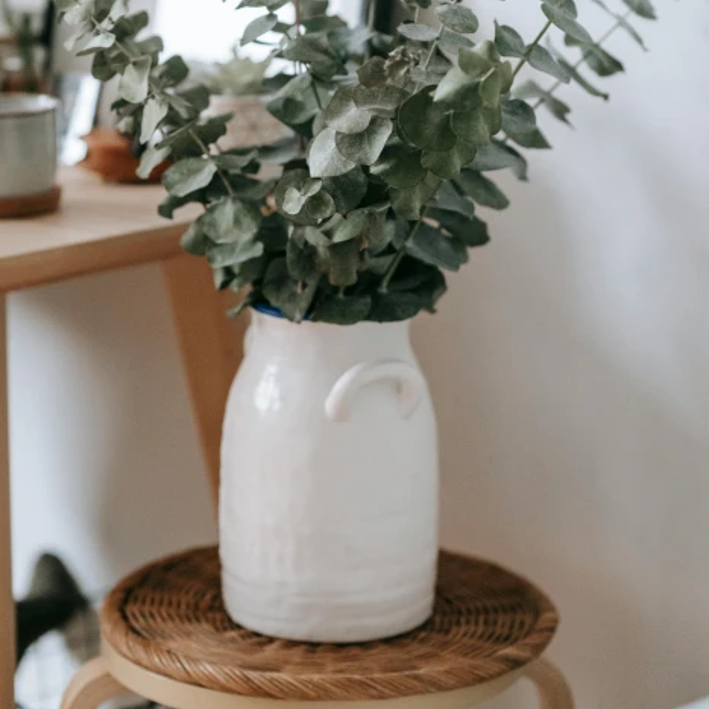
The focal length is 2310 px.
Width across the white ceramic vase seen at (330, 485), please.

approx. 0.16 m

how long is the white ceramic vase seen at (330, 485)

approx. 0.23 m

How far into the scene is the round wooden coaster seen at (2, 205), counting from the camera?

approx. 1.90 m

